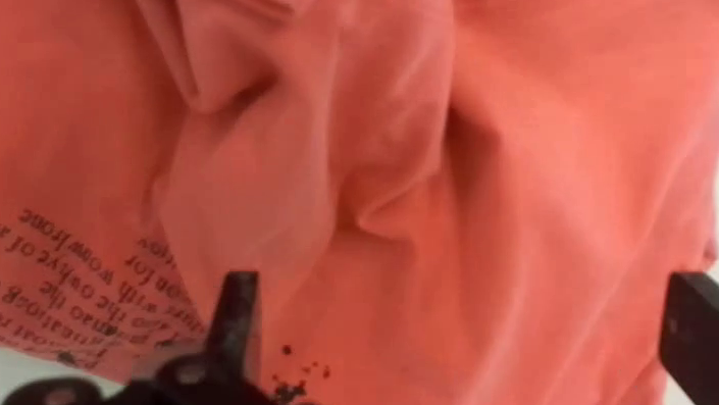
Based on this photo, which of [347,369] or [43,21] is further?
[347,369]

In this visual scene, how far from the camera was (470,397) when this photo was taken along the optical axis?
27.2cm

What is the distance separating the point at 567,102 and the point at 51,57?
0.533ft

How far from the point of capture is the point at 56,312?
0.261 m

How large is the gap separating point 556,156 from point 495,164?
2.0cm

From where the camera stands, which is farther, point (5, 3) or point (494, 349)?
point (494, 349)

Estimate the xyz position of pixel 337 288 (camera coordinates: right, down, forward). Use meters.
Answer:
(-0.008, 0.031, 0.268)

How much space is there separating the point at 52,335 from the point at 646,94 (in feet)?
0.720

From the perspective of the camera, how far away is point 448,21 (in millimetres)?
212

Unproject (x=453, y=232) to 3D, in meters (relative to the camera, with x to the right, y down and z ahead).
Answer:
(0.031, 0.010, 0.251)

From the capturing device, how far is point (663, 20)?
23.5 centimetres

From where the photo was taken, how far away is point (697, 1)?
233 millimetres

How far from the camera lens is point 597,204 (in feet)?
0.809

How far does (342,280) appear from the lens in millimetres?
267

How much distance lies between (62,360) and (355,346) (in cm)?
10.9

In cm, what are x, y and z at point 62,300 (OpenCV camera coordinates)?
(-10.5, 3.5, 25.9)

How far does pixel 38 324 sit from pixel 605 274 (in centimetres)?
19.8

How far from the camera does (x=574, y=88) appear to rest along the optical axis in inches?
9.30

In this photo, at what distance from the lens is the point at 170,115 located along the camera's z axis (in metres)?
0.247

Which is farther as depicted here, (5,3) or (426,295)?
(426,295)

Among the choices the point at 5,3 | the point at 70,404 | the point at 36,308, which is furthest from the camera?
the point at 36,308

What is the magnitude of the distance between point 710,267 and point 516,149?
0.359 feet

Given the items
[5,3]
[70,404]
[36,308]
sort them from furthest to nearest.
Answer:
[36,308]
[5,3]
[70,404]
